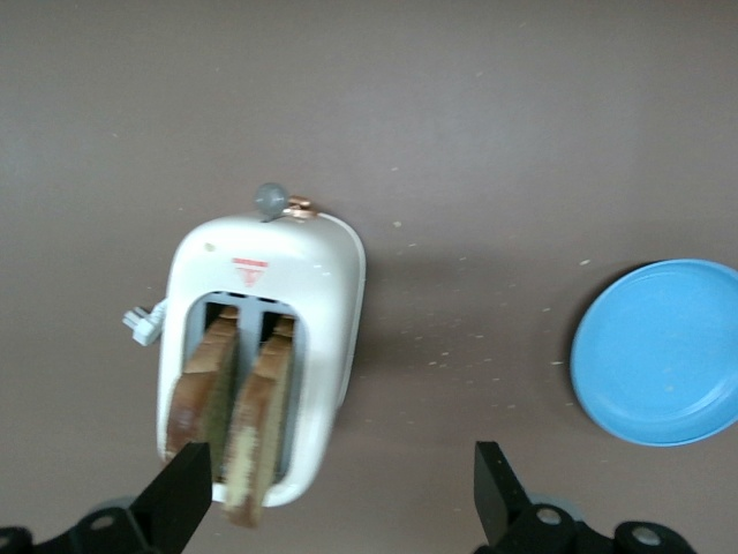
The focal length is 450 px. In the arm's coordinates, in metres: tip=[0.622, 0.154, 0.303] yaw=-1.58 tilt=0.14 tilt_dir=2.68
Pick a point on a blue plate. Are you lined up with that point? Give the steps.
Blue plate: pixel (654, 352)
Spot straight below the gripper: (380, 278)
Offset right in the image ≈ 0.287 m
Offset up in the image ≈ -0.079 m
Image right, in the arm's axes = (cos(yaw), sin(yaw)) = (cos(-1.58), sin(-1.58)) = (-0.009, -1.000)
Image up, in the arm's axes = (-sin(yaw), cos(yaw)) = (1.000, -0.009)
Move = offset right · image right + offset up · image up = 0.287 · (-0.009, -1.000) + (-0.079) · (1.000, -0.009) = (-0.082, -0.286) m
New position = tip + move = (0.622, 0.154) + (-0.082, -0.286) = (0.540, -0.132) m
Distance to move = √((-0.082)² + (-0.286)²) = 0.298 m
Lined up (within 0.02 m)? 0.298 ≥ 0.02, so no
